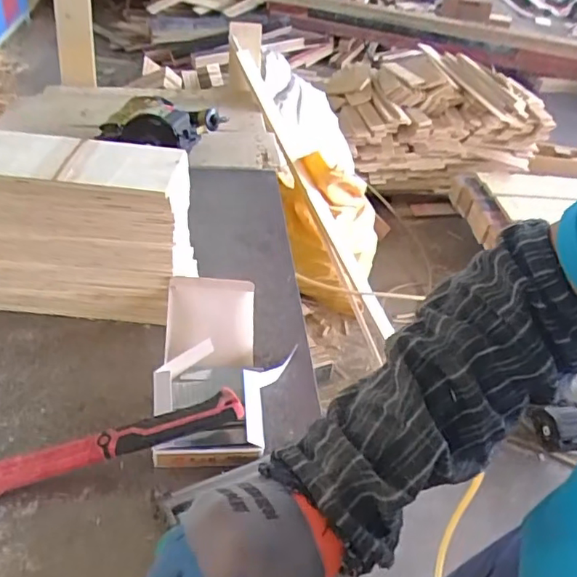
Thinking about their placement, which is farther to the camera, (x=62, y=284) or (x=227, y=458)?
(x=62, y=284)

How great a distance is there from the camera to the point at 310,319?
194.0 centimetres

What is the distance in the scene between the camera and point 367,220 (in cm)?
189.6

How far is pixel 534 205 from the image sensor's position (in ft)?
8.135

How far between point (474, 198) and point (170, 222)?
1950 millimetres

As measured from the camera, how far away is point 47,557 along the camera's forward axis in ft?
1.749

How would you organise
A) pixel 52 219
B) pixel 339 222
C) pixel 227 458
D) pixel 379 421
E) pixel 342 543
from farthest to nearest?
1. pixel 339 222
2. pixel 52 219
3. pixel 227 458
4. pixel 379 421
5. pixel 342 543

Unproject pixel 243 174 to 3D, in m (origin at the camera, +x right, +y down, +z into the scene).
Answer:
(-0.100, -0.255, 1.220)

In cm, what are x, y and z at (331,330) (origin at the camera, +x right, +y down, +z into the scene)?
(15.1, 14.8, 193.8)

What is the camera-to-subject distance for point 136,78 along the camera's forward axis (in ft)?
6.439

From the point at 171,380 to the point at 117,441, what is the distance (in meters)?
0.122

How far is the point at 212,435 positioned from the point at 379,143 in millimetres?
2095

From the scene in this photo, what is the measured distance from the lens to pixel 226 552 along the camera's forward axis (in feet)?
0.942

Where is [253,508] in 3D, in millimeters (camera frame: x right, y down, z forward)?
(-20, 126, 312)

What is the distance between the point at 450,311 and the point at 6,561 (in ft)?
1.573

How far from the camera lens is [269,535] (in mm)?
300

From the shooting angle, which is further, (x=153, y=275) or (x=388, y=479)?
(x=153, y=275)

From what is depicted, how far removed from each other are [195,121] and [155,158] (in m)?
0.459

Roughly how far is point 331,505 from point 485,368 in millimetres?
137

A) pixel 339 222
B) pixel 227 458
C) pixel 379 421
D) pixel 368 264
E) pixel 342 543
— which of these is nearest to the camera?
pixel 342 543

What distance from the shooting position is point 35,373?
27.93 inches

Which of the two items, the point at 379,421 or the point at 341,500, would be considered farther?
the point at 379,421

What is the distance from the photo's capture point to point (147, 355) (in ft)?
2.463
